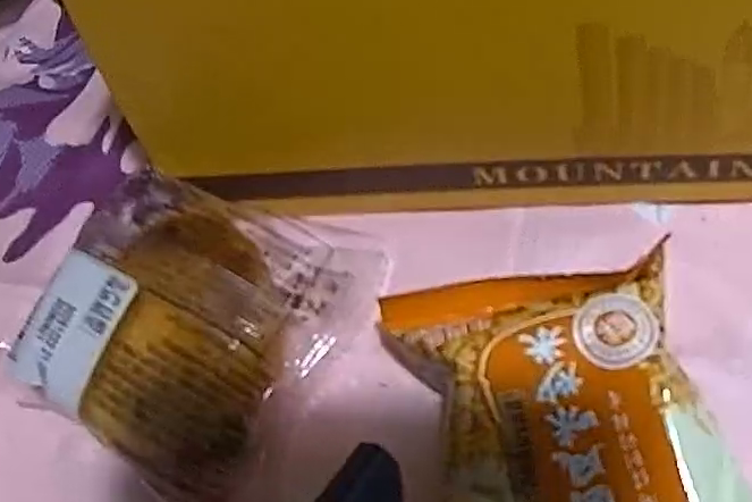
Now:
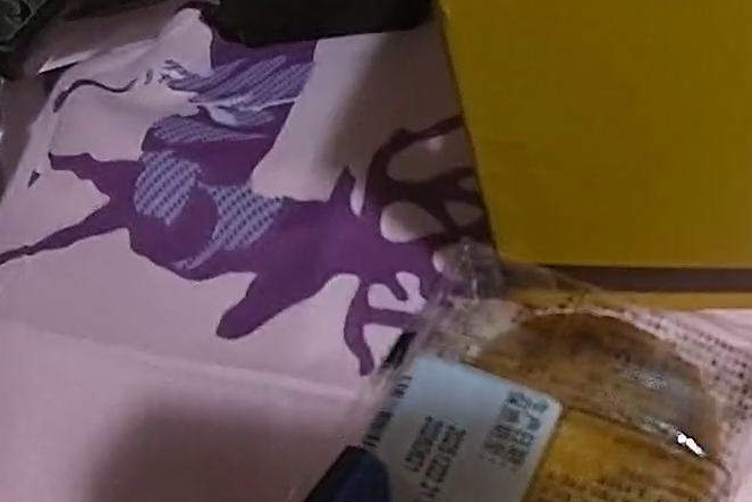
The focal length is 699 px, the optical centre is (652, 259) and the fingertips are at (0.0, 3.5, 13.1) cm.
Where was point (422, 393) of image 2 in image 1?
[62, 280]
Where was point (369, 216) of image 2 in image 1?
[113, 154]
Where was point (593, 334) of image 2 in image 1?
[176, 229]
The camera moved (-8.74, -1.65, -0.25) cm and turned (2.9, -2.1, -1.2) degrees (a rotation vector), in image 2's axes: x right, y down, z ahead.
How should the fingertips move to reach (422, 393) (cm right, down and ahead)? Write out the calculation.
In image 1: (62, 280)
Lens distortion: too large to triangulate
Estimated depth ≈ 12.2 cm
Right of the camera ≈ -4.3 cm
Down from the camera ≈ 2.5 cm
From the fingertips = (right, down, depth) - fingertips = (-4.3, 2.5, 12.2) - (0.0, 3.5, 13.1) = (-4.3, -1.0, -0.9) cm
Between the fingers? maybe
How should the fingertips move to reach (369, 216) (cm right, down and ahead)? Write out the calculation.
In image 1: (113, 154)
Lens distortion: too large to triangulate
Estimated depth ≈ 18.5 cm
Right of the camera ≈ -8.0 cm
Down from the camera ≈ -1.2 cm
From the fingertips = (right, down, depth) - fingertips = (-8.0, -1.2, 18.5) - (0.0, 3.5, 13.1) = (-8.0, -4.7, 5.4) cm
Between the fingers? no
